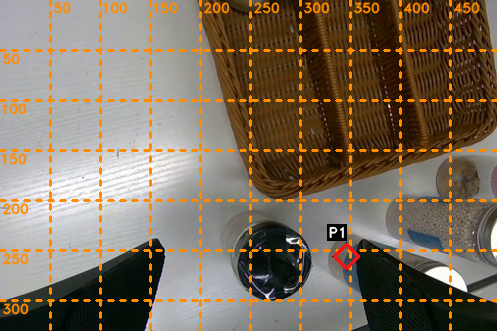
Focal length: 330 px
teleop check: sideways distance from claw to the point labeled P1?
About 0.087 m to the right, I think.
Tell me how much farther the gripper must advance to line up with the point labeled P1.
It's 0.104 m.
